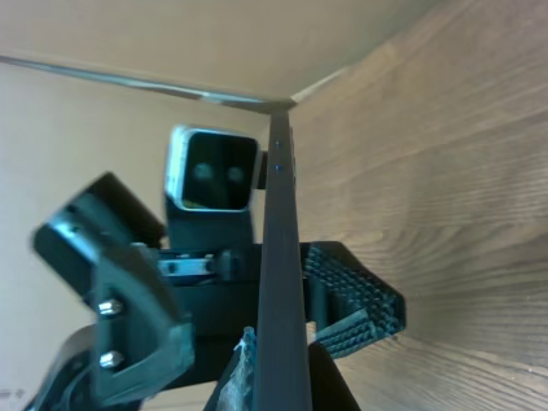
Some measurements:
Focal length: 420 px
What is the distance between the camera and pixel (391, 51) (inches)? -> 21.2
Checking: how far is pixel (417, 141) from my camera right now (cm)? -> 47.9
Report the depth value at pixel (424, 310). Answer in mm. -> 447
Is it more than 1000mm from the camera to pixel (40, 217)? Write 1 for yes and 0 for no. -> 0
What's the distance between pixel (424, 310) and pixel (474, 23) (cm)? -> 30.2
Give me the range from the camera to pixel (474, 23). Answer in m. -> 0.414
